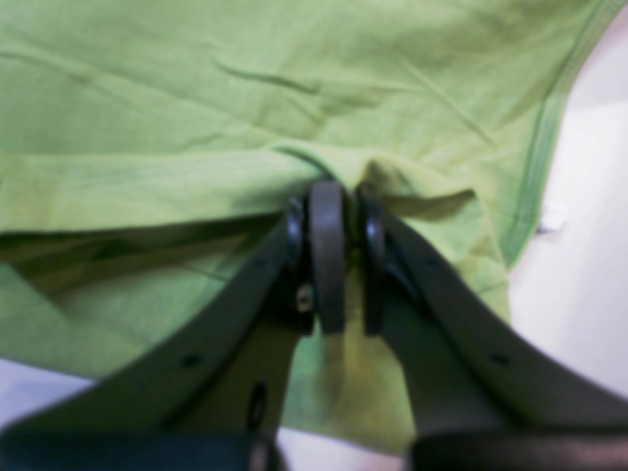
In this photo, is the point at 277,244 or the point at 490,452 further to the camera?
the point at 277,244

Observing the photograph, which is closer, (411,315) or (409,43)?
(411,315)

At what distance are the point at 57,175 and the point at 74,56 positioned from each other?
44mm

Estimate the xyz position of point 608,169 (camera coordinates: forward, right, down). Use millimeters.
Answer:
(157, 140, -31)

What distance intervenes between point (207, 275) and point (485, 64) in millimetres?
144

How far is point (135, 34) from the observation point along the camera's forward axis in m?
0.135

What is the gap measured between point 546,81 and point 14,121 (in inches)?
8.29

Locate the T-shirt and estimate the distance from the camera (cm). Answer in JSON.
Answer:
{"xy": [191, 97], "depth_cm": 13.8}

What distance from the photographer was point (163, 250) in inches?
5.22

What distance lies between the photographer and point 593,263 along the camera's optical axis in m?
0.159

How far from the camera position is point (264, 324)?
7.3 centimetres

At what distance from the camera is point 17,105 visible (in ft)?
0.436

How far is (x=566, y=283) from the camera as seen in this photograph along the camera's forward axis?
6.25 inches

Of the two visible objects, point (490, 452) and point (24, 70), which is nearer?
point (490, 452)

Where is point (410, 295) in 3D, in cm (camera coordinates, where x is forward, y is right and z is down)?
(7.7, 2.1, 1.3)

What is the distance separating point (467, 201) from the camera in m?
0.137

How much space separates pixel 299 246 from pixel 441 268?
0.036 metres

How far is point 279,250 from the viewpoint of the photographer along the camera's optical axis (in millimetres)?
91
